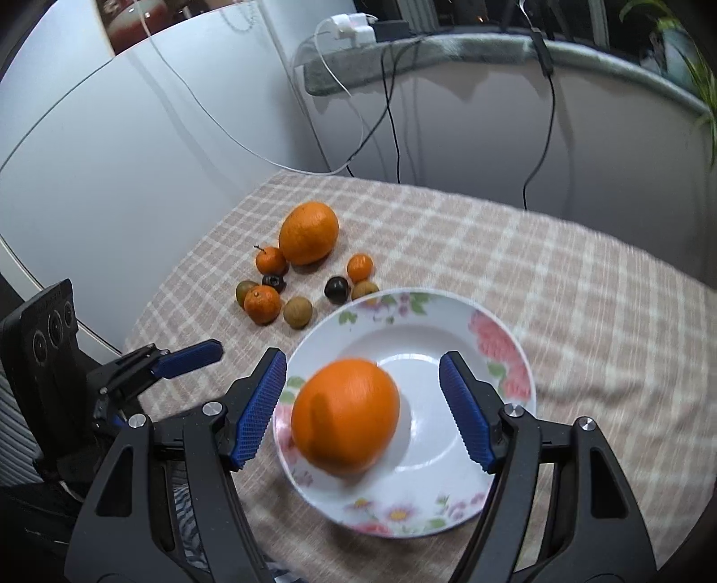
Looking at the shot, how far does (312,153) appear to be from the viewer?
23.63 inches

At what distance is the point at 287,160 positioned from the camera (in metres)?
0.550

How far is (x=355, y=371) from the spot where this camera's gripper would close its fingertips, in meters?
0.031

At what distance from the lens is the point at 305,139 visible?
1.868 feet

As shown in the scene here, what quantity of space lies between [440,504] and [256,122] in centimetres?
61.6

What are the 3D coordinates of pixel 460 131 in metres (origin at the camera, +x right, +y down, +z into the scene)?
(0.166, -0.252, 0.387)

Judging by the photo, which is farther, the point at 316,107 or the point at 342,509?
the point at 316,107

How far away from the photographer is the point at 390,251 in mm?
296

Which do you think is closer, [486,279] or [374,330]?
[374,330]

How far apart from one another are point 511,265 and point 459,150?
0.279m

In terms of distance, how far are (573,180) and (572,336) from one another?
0.295m

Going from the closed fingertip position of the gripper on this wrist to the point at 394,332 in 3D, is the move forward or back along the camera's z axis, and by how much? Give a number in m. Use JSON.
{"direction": "forward", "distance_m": 0.086}

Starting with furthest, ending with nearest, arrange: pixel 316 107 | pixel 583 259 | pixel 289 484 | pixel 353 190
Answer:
pixel 316 107 → pixel 353 190 → pixel 583 259 → pixel 289 484

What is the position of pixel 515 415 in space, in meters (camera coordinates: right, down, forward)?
(0.047, 0.040, 0.068)

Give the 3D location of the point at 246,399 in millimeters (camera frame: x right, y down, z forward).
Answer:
(-37, 38, 78)

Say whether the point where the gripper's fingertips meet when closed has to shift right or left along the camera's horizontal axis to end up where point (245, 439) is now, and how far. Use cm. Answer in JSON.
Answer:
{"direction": "left", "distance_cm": 3.5}

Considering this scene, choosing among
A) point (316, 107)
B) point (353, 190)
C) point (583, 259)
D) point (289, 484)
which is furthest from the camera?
point (316, 107)

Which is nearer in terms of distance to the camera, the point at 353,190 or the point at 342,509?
the point at 342,509

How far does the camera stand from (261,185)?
1.637 feet

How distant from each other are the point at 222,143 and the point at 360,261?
37.7 centimetres

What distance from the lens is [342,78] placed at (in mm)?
408

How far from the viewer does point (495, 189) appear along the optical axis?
0.431 m

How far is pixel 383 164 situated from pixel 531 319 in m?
0.457

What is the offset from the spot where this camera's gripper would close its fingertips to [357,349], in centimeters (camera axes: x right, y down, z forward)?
(-0.4, 1.6, 8.7)

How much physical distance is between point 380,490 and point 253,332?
7.84 inches

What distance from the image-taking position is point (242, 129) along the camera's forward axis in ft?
1.437

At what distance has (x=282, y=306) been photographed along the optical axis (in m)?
0.292
